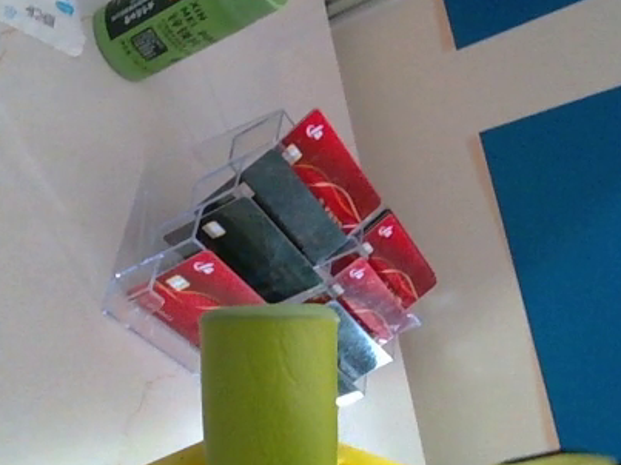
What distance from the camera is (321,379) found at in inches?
2.54

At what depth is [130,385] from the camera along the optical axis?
0.989 ft

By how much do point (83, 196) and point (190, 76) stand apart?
16.1 cm

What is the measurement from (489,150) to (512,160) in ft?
0.098

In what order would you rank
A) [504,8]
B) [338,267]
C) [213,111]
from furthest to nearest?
[504,8]
[213,111]
[338,267]

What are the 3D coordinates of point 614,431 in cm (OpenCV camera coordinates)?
(31.9, 21.1, 65.5)

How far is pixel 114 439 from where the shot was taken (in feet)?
0.927

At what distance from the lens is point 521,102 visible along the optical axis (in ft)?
2.410

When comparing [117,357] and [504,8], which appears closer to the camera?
[117,357]

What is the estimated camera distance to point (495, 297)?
2.358ft

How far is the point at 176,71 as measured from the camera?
1.374 ft

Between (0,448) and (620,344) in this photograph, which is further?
(620,344)

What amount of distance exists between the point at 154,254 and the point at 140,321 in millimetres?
37

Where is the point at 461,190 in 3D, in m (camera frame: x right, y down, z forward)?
(0.181, -0.051, 0.751)

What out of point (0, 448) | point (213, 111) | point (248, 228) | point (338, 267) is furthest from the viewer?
point (213, 111)

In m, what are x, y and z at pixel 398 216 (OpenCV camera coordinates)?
(0.110, -0.020, 0.778)

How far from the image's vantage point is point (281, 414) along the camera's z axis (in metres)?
0.062

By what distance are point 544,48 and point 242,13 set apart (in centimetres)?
51.7

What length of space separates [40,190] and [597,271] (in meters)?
0.596

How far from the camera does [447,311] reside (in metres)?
0.739

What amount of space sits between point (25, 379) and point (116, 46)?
19.9 centimetres

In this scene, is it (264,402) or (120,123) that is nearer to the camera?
(264,402)

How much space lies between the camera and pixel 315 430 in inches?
2.49
